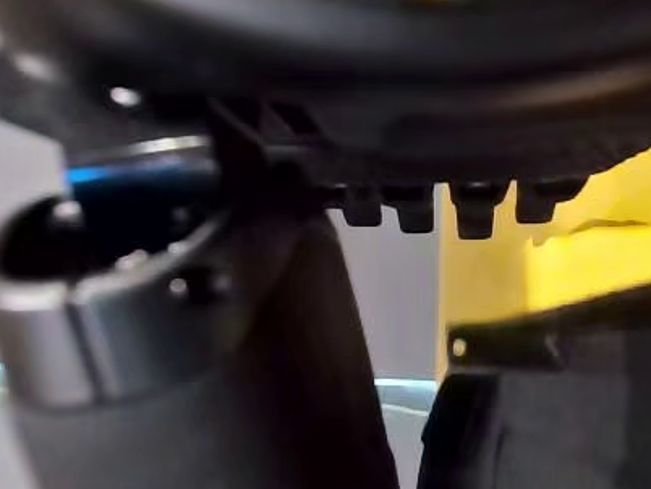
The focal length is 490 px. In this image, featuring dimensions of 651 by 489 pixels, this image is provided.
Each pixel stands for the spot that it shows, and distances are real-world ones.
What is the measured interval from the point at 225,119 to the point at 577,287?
0.428 ft

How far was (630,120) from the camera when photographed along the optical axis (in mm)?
57

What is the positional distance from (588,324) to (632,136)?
8.4 cm

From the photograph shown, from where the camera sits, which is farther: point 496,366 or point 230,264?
point 496,366

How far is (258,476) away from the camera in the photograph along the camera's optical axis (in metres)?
0.057

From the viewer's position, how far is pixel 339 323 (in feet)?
0.231

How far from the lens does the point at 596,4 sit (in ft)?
0.153

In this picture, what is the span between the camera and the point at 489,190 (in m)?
0.106

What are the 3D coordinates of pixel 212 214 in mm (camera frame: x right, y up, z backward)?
(-12, 3, -57)

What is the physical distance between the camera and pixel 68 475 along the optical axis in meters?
0.054

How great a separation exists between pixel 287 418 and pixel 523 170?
0.047 metres

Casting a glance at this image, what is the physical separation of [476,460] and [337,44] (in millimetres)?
154

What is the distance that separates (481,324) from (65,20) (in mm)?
172

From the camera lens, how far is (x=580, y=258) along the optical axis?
15.7 centimetres

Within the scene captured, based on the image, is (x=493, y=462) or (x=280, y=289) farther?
(x=493, y=462)

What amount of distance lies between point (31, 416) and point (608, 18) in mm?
71

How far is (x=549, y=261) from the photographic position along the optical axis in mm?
176

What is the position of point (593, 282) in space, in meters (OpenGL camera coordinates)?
(0.080, -0.011, -0.137)

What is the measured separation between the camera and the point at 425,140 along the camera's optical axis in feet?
0.208

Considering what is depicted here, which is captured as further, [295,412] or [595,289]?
[595,289]

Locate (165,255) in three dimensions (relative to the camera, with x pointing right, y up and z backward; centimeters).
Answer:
(-1.5, -0.1, -5.1)
